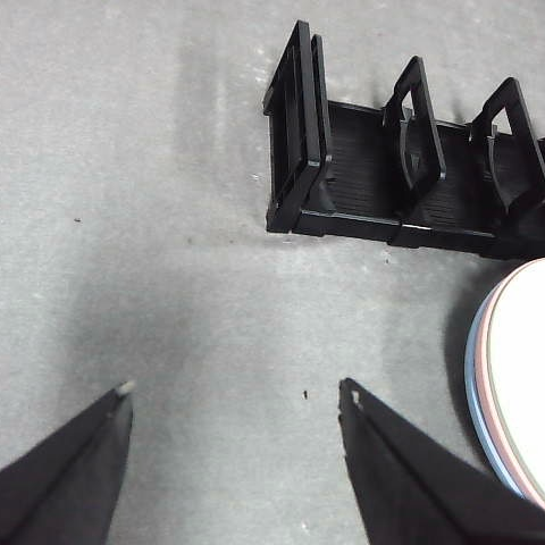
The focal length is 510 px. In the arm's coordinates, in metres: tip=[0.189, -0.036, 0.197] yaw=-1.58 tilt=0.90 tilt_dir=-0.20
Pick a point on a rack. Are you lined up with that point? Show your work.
Rack: at (393, 175)
Where the gripper would land if lowered straight down: (161, 491)
Gap right in the picture ≈ 0.159 m
Gap up in the picture ≈ 0.227 m
Picture right, in the arm's axes = (cos(yaw), sin(yaw)) = (cos(-1.58), sin(-1.58)) = (-0.009, -1.000)
Picture up, in the arm's axes = (-sin(yaw), cos(yaw)) = (1.000, -0.009)
Move = gap right × picture right + gap up × picture up = 0.159 × (-0.009, -1.000) + 0.227 × (1.000, -0.009) = (0.226, -0.161) m
New position = tip + move = (0.189, -0.036) + (0.226, -0.161) = (0.415, -0.197) m
Distance to move = √(0.226² + (-0.161)²) = 0.277 m
Lined up (within 0.02 m)? 0.277 ≥ 0.02, so no
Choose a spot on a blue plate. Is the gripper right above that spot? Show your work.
Blue plate: at (476, 414)
Where the gripper would land if lowered straight down: (161, 491)
Gap right in the picture ≈ 0.185 m
Gap up in the picture ≈ 0.045 m
Picture right, in the arm's axes = (cos(yaw), sin(yaw)) = (cos(-1.58), sin(-1.58)) = (-0.009, -1.000)
Picture up, in the arm's axes = (-sin(yaw), cos(yaw)) = (1.000, -0.009)
Move = gap right × picture right + gap up × picture up = 0.185 × (-0.009, -1.000) + 0.045 × (1.000, -0.009) = (0.043, -0.185) m
New position = tip + move = (0.189, -0.036) + (0.043, -0.185) = (0.232, -0.221) m
Distance to move = √(0.043² + (-0.185)²) = 0.190 m
Lined up (within 0.02 m)? 0.190 ≥ 0.02, so no
